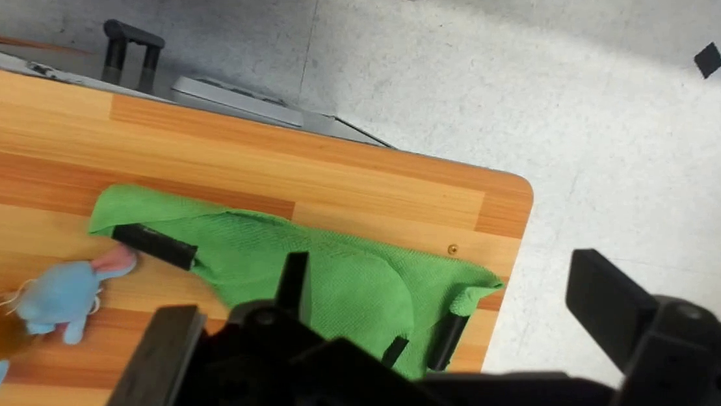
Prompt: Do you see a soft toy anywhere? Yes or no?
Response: yes

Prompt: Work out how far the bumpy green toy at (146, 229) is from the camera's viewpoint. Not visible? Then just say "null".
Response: null

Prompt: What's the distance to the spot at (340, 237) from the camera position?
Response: ~32.5cm

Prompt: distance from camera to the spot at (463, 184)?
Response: ~33.5cm

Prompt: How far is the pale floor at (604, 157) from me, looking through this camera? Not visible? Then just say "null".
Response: ~102.4cm

